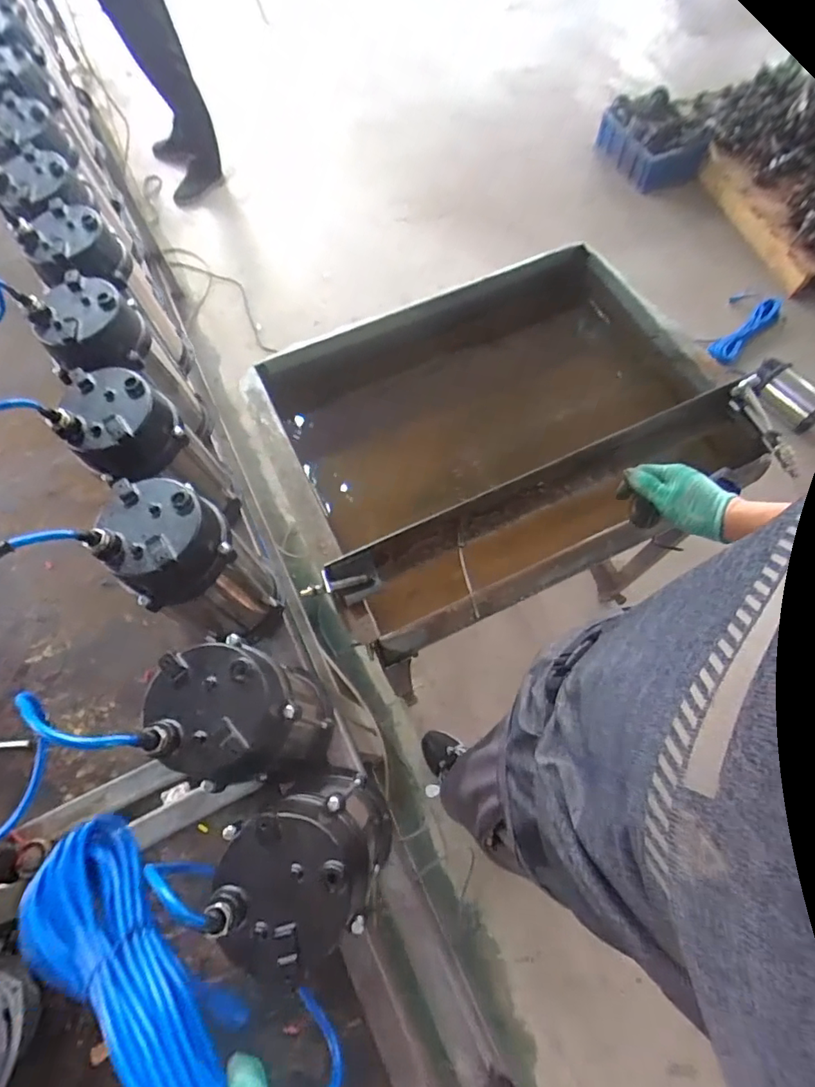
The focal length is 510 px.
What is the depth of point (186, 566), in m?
0.572
